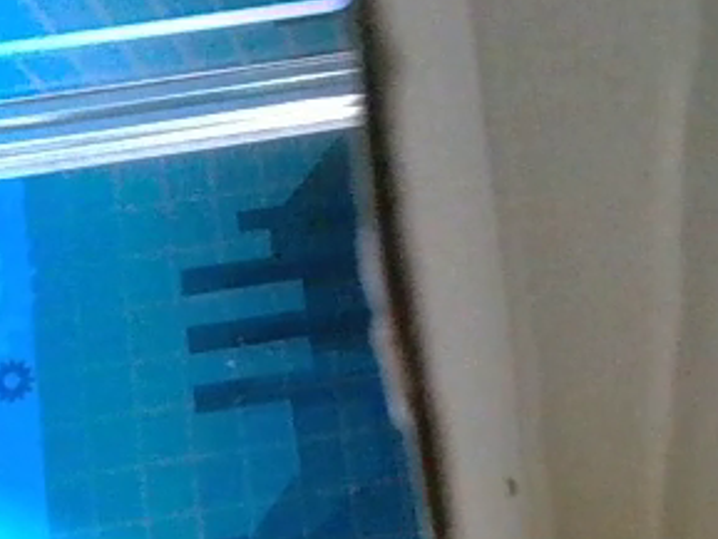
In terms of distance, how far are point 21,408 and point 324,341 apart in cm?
21.4

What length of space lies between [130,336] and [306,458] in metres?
0.153

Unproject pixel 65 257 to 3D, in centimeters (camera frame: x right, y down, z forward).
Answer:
(-20.5, -0.6, 74.3)

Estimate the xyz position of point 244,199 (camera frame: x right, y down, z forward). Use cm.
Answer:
(-8.0, -4.9, 73.9)

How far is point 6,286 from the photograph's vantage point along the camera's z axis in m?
0.742

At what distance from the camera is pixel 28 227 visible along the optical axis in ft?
2.469

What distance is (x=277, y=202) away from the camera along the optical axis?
736mm

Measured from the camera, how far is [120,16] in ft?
2.174

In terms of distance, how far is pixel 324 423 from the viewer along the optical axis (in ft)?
2.249

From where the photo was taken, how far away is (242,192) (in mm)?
741

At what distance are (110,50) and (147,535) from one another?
326mm

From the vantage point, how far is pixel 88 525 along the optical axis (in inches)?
26.98

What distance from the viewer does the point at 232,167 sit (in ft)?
2.452

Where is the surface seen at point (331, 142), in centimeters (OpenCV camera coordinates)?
(-1.7, -9.2, 74.4)

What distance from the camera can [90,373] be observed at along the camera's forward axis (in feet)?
2.349
